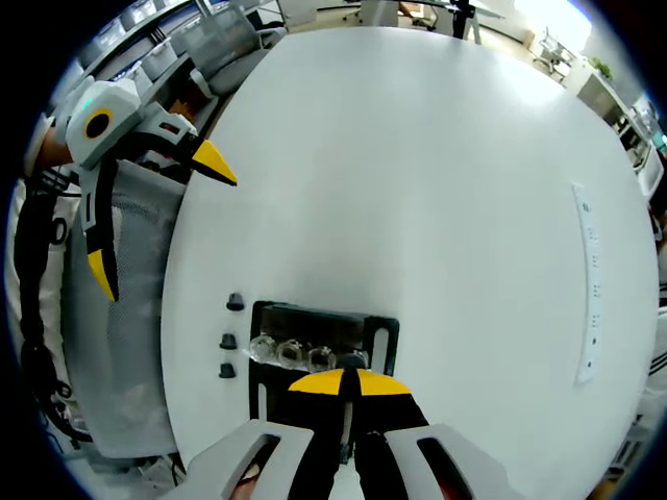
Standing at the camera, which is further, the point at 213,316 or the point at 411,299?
the point at 213,316

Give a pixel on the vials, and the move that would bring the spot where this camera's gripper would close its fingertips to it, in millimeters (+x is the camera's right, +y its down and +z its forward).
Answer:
(287, 353), offset (-43, 0, 15)

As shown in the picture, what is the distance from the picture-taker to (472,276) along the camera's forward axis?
0.18 metres

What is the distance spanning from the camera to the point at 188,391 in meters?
0.20

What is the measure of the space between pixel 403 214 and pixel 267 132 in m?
0.20

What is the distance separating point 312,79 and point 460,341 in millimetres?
397

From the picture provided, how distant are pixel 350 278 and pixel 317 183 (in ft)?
0.34

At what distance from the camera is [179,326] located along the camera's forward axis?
21.1 centimetres

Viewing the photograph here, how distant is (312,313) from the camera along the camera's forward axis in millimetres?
156

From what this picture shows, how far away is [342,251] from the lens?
0.20 meters

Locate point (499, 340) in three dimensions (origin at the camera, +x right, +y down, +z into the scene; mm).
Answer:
(149, 72, 163)

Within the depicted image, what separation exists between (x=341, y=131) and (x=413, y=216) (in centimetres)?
13.1

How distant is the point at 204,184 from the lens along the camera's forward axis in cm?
23.9

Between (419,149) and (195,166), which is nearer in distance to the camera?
(195,166)

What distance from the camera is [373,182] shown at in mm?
205

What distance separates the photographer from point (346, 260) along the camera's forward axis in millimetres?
195

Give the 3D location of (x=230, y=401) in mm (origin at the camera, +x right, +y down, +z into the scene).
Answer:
(-124, 151, 186)

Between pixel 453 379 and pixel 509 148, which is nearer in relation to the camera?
pixel 453 379
